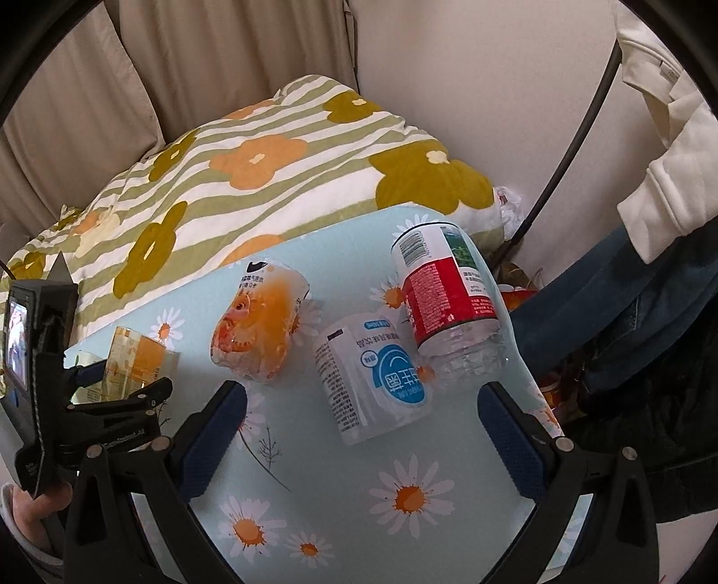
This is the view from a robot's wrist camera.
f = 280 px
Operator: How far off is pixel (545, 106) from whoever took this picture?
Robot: The camera depth at pixel (545, 106) is 15.4 inches.
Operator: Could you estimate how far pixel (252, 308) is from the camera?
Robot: Seen from the camera, pixel (252, 308) lies at a depth of 7.4 inches.
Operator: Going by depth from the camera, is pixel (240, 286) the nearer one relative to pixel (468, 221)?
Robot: Yes
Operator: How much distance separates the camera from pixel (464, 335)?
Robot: Pixel (464, 335) lies at roughly 6.8 inches from the camera.
